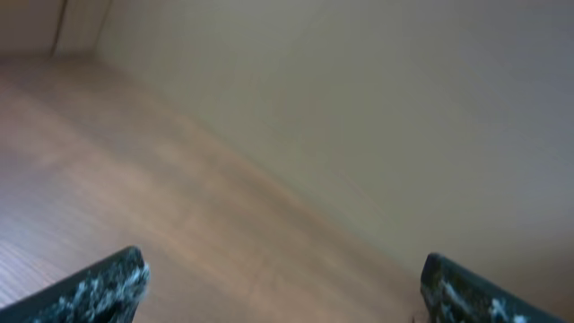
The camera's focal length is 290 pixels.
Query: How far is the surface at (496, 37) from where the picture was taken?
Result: About 23.6 inches from the camera.
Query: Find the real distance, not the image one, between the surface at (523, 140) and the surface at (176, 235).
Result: They're about 30.5 inches apart.
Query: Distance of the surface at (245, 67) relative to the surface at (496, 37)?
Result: 21.7 inches
